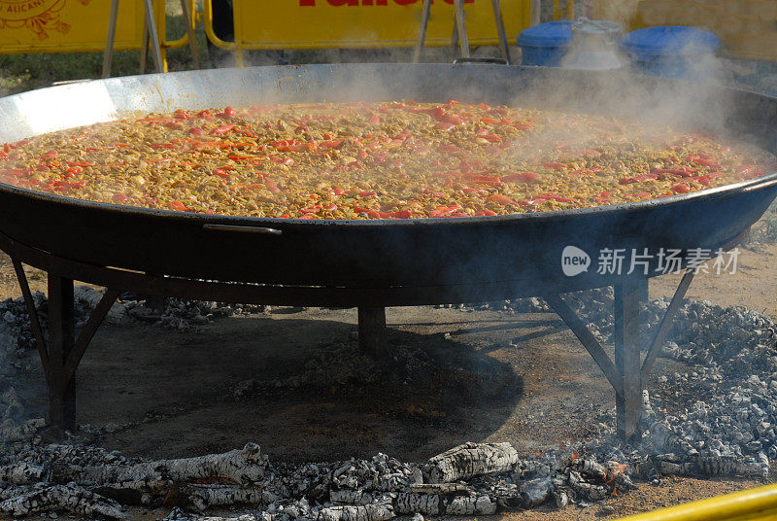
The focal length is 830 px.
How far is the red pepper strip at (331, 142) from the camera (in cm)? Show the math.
Opposite edges: (318, 145), (344, 139)
Actual size ≈ 13.5 cm
Size in pixels = sqrt((344 - 318)^2 + (145 - 139)^2) = 27 px
Depth = focal length * actual size / size in pixels = 830 * 13.5 / 27 = 415.0 cm
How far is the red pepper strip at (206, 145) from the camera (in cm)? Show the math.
Opposite edges: (192, 146), (219, 144)
Actual size ≈ 13.5 cm
Size in pixels = sqrt((219 - 192)^2 + (146 - 144)^2) = 27 px
Depth = focal length * actual size / size in pixels = 830 * 13.5 / 27 = 415.0 cm
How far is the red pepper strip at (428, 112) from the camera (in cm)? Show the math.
Opposite edges: (411, 109), (444, 113)
Actual size ≈ 19.5 cm
Size in pixels = sqrt((444 - 411)^2 + (113 - 109)^2) = 33 px
Depth = focal length * actual size / size in pixels = 830 * 19.5 / 33 = 490.5 cm
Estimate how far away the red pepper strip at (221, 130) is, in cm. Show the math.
Opposite edges: (210, 135), (234, 124)
Actual size ≈ 14.0 cm
Size in pixels = sqrt((234 - 210)^2 + (135 - 124)^2) = 26 px
Depth = focal length * actual size / size in pixels = 830 * 14.0 / 26 = 446.9 cm
